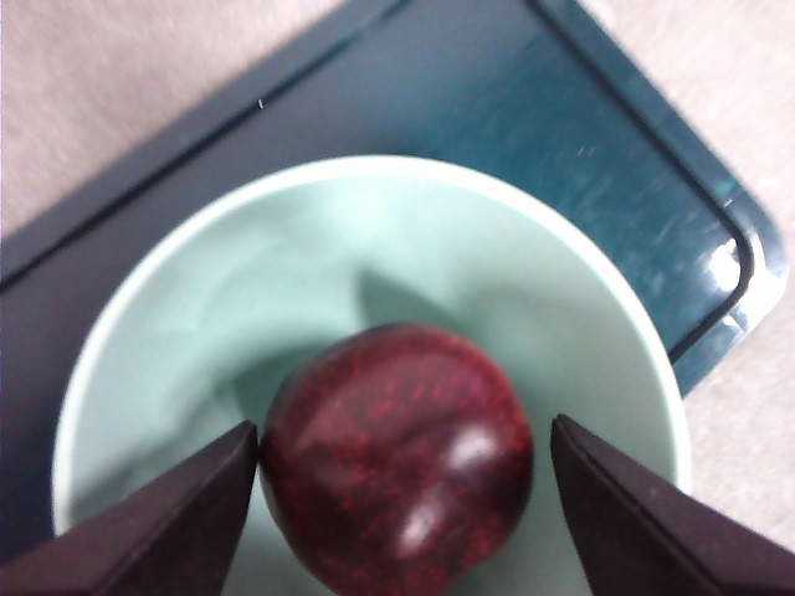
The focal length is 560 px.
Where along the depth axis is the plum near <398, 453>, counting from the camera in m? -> 0.095 meters
